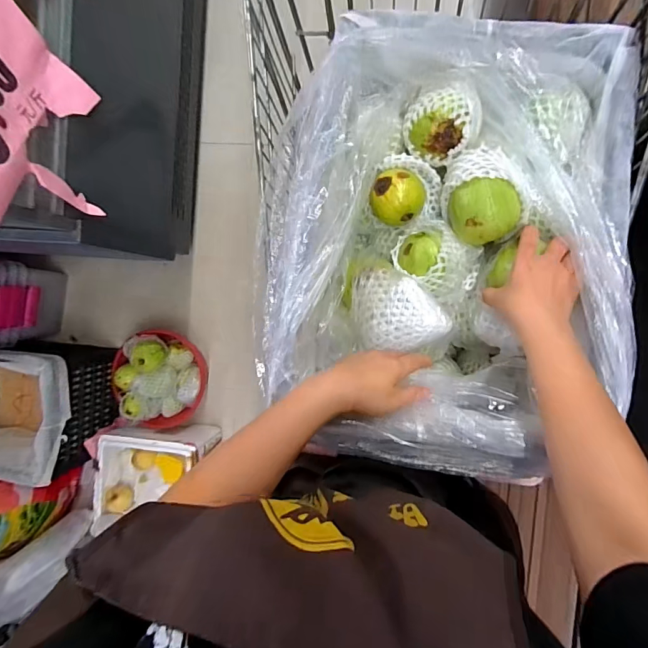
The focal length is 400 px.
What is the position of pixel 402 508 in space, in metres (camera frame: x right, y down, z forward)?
(0.067, 0.156, 0.341)

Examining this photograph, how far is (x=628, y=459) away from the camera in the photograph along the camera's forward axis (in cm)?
30.2

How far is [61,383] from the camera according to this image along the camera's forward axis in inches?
45.51

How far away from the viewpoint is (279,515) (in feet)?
0.886

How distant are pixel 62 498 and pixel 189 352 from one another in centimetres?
65.9

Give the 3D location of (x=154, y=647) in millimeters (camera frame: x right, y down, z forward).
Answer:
(-84, 161, 207)

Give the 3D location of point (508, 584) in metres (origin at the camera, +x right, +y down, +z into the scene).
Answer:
(0.110, 0.155, 0.240)

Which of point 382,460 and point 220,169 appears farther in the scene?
point 220,169

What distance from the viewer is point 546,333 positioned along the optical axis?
15.19 inches

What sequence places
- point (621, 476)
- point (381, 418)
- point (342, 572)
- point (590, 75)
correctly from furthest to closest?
1. point (590, 75)
2. point (381, 418)
3. point (621, 476)
4. point (342, 572)

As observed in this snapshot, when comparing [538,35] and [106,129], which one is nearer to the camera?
[538,35]

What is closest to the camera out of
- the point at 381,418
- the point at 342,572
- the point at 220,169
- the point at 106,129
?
the point at 342,572

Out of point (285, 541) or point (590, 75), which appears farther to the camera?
point (590, 75)

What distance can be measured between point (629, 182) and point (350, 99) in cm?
31.9

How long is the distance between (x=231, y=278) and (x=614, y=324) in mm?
1156

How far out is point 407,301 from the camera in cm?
48.6

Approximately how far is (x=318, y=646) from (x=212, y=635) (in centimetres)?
5.4

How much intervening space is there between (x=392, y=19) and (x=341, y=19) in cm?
6.1

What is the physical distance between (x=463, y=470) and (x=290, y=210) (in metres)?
0.341

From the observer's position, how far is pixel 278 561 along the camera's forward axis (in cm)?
23.7

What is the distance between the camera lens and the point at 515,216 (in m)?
0.458

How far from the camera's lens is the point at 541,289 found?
409mm

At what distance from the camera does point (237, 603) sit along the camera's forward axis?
21.7 centimetres
